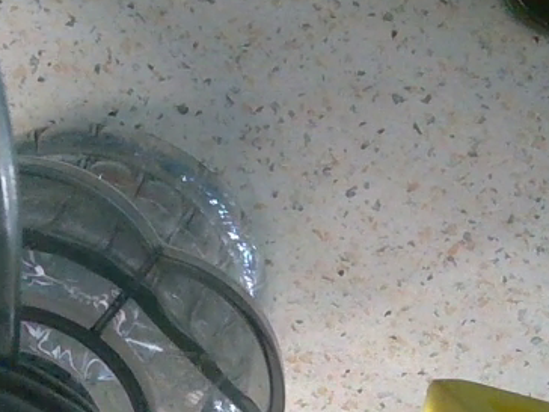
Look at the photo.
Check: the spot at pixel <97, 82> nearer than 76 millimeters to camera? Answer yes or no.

No

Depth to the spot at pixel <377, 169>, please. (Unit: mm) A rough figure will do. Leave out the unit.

202

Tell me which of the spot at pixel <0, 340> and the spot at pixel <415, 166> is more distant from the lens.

spot at pixel <415, 166>

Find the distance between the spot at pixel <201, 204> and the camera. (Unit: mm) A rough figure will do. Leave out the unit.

192

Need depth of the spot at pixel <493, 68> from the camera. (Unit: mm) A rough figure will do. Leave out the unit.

201

